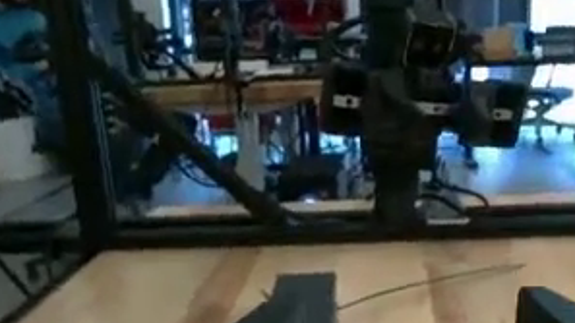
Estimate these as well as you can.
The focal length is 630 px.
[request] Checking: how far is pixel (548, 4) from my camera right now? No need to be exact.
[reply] 395 centimetres
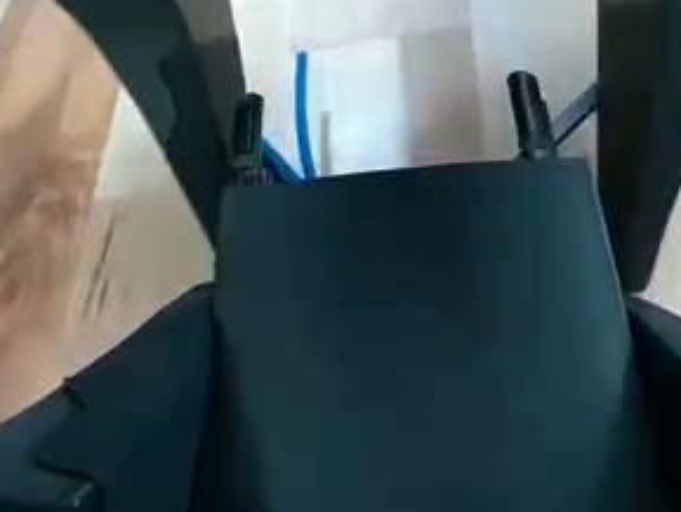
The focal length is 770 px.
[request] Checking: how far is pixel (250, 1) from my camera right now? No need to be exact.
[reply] 19 centimetres
